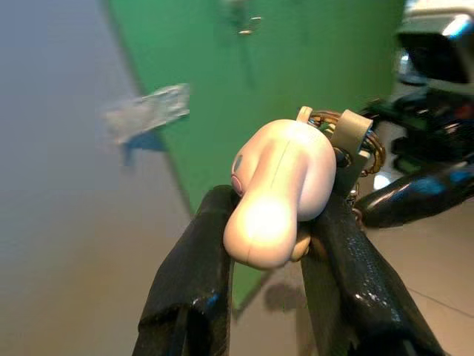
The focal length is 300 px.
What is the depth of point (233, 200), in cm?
9.1
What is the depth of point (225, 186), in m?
0.10
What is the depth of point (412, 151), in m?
0.19
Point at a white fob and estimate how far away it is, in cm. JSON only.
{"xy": [281, 190], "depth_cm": 6.8}
